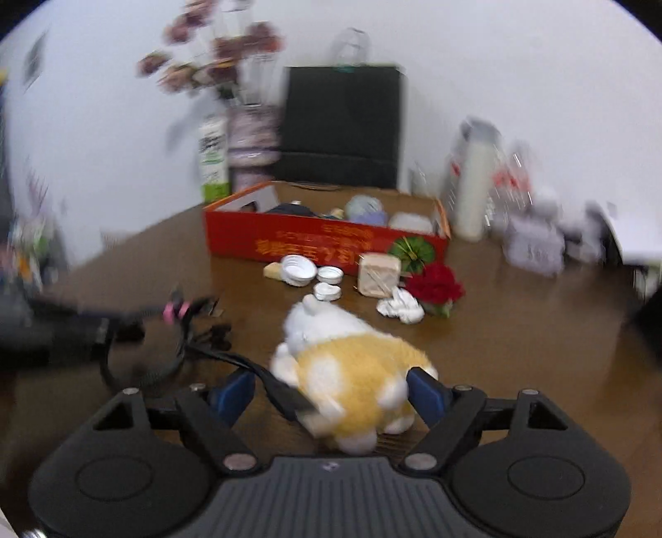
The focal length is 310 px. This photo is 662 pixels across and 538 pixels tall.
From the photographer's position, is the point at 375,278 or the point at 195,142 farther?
the point at 195,142

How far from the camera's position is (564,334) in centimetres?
28.2

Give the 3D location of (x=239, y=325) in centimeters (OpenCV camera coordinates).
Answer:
(-9.0, 2.7, 28.2)

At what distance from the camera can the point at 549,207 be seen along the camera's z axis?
1.664ft

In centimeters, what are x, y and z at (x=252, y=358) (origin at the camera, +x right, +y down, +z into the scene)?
(-6.8, 5.1, 24.6)

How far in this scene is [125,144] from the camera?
0.800 metres

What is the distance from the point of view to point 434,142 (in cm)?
58.4

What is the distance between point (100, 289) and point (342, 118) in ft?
1.682

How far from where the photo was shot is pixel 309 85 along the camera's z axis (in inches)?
20.11

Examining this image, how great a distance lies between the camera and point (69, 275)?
367 millimetres

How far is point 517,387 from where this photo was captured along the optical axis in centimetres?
22.0

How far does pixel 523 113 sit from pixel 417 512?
0.727m

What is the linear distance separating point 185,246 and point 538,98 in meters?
0.760

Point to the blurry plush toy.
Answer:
(352, 371)

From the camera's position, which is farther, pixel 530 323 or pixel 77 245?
pixel 77 245

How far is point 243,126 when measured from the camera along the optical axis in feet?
1.852

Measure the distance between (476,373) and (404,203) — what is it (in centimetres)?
36.2

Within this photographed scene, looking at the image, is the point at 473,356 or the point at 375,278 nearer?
the point at 473,356
